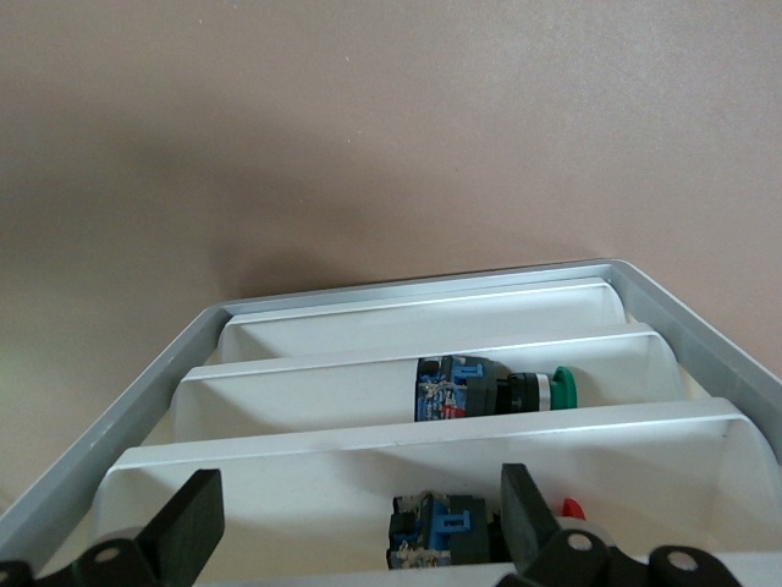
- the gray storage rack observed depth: 0.165 m
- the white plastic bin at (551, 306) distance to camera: 0.297 m
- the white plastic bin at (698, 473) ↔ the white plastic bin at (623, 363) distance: 0.067 m
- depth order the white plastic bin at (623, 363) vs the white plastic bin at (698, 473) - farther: The white plastic bin at (623, 363)
